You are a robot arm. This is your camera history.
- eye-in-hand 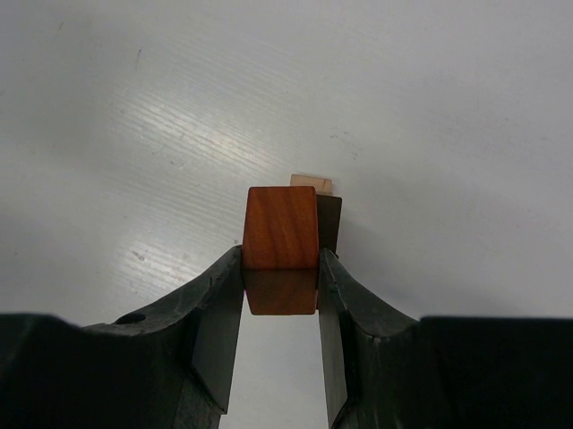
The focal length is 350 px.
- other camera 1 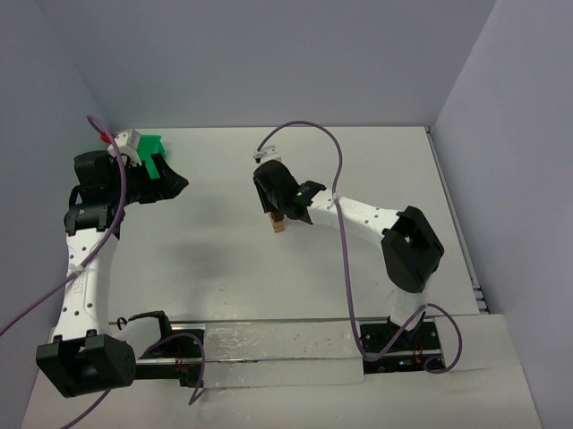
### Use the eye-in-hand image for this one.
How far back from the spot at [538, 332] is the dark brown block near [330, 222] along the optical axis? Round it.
6 in.

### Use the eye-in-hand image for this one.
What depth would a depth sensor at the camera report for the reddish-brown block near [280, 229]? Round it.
6 in.

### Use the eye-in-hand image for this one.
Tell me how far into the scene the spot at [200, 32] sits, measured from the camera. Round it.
11 in.

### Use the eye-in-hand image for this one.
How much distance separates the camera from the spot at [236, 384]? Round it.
11 in.

